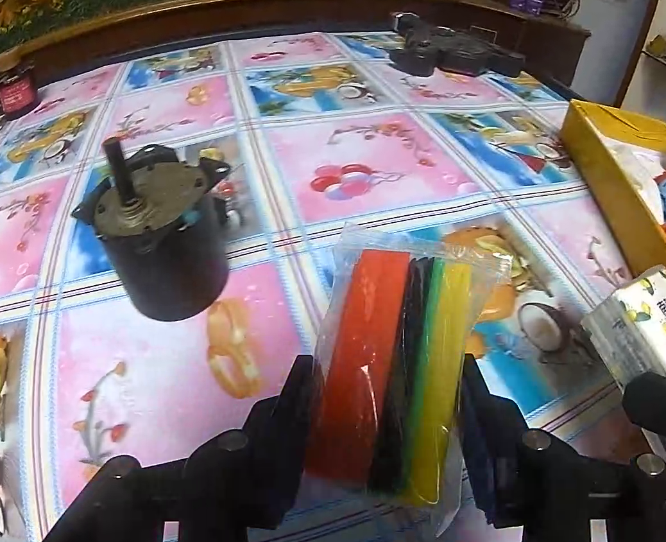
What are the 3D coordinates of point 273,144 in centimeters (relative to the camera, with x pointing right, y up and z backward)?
(-4.7, 9.5, -29.0)

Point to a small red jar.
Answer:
[16,89]

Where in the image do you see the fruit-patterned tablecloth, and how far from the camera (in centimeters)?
(378, 176), 26.5 centimeters

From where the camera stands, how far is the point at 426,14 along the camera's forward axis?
1.147 metres

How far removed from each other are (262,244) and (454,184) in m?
0.139

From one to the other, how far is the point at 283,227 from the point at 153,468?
0.166 m

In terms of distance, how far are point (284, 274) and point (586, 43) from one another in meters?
1.730

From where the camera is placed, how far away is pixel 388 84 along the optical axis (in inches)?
15.14

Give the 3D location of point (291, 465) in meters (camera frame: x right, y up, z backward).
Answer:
(-0.011, -0.046, -0.087)

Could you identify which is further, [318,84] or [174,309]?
[318,84]

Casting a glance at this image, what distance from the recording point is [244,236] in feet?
0.726

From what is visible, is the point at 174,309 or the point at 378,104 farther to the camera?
the point at 378,104

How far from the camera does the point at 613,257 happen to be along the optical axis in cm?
22.0

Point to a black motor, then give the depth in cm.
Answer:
[160,240], 14.6 cm

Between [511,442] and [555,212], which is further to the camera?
[555,212]

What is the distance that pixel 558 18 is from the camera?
116.3 centimetres

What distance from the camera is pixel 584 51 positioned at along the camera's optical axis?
1220 millimetres

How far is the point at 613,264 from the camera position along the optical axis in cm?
21.5

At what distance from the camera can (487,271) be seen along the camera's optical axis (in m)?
0.129

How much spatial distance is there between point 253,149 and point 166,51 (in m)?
0.345
